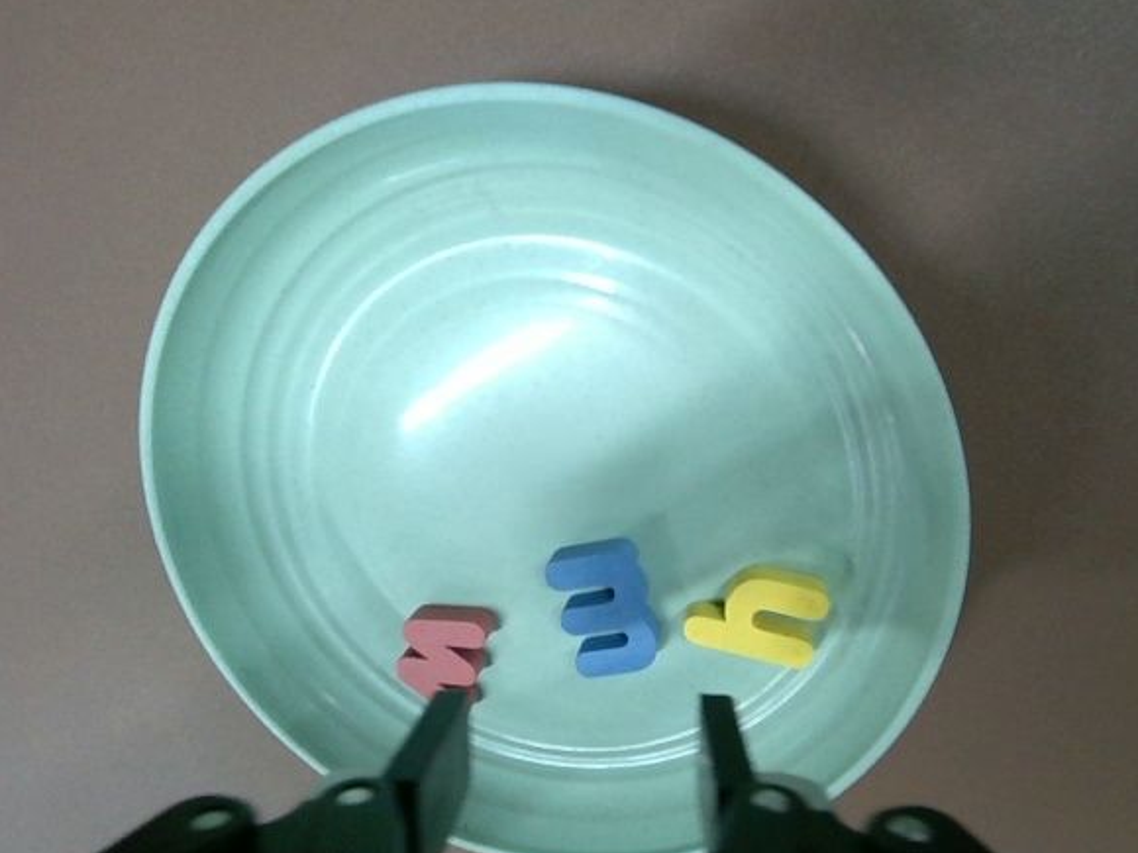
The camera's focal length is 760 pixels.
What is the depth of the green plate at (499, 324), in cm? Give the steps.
Physical size ≈ 19.2 cm
Edge pixels: (179, 271), (934, 674)
Apparent size = √((934 - 179)² + (674 - 271)²) = 856 px
Depth = focal length · physical size / apparent size = 760 · 19.2 / 856 = 17.0 cm
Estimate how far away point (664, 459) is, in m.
0.189
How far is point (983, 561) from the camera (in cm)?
18.9
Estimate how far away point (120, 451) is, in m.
0.224
